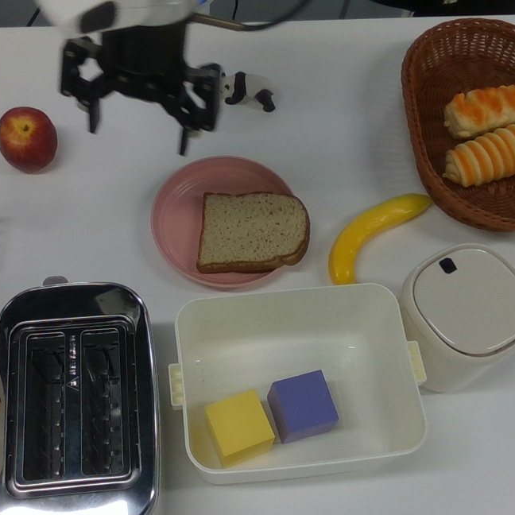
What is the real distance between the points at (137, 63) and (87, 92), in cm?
9.3
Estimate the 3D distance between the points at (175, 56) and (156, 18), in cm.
5.8
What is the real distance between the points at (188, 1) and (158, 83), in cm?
9.6
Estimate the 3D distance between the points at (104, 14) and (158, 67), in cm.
7.9
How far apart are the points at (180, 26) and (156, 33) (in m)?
0.023
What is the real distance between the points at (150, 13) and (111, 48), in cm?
6.0
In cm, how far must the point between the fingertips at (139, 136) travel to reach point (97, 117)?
4.5
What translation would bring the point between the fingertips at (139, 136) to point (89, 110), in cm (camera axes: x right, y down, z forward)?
-4.5, -1.9, -3.1
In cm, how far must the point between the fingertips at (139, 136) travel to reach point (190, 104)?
7.0
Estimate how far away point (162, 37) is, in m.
0.569
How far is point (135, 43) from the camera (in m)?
0.569
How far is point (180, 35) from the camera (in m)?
0.582
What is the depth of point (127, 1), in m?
0.521
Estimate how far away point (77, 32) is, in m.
0.524
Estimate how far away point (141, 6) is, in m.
0.527
